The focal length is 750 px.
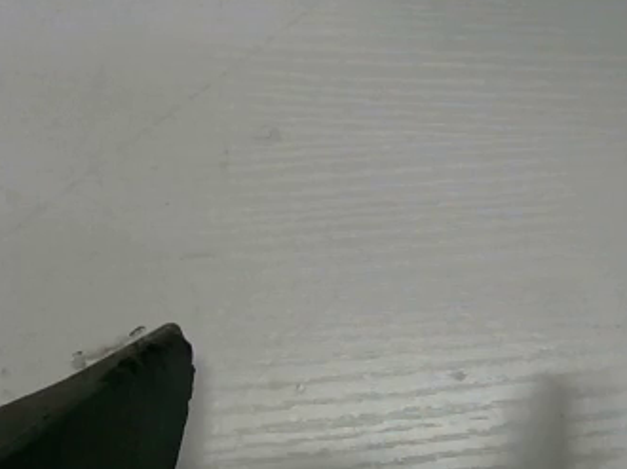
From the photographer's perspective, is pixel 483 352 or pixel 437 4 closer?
pixel 483 352

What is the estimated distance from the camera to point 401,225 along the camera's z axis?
0.19 m

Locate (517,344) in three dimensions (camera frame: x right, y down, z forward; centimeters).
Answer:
(5.0, 2.7, 17.9)

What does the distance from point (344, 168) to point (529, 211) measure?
50mm

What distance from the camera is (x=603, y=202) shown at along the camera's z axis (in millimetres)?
192

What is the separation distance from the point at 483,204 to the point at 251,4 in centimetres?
8.5

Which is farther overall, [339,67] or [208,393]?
[339,67]

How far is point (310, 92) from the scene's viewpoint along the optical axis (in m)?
0.20

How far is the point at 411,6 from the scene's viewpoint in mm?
212

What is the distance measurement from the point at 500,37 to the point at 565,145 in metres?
0.04

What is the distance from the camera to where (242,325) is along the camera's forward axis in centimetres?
18.1

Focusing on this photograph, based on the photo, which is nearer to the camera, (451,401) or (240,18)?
(451,401)

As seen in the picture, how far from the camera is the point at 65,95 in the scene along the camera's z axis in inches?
7.89

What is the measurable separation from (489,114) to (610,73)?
41mm

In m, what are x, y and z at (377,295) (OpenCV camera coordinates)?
(0.016, 0.015, 0.183)

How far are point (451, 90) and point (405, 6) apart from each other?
2.9 centimetres

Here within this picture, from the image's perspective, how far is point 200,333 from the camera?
0.591 feet

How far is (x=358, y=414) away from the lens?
0.17m

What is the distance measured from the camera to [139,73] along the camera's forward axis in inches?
8.00

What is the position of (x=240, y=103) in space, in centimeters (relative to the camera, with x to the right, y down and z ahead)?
(-1.9, -3.4, 20.1)
